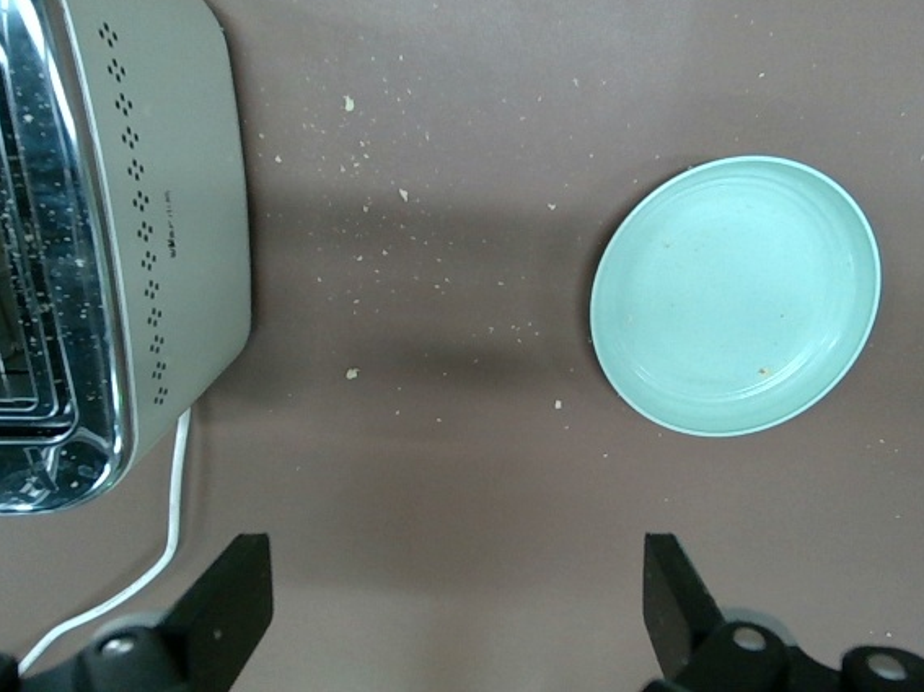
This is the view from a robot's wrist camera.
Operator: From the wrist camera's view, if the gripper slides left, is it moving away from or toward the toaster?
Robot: toward
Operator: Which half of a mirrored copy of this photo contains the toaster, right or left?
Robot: right
